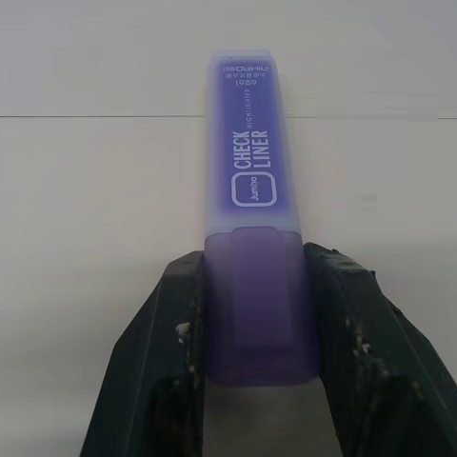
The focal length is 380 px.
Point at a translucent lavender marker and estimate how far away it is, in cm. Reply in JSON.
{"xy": [261, 342], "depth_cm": 7.7}
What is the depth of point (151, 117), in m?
0.15
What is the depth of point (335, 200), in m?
0.13
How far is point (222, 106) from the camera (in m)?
0.12
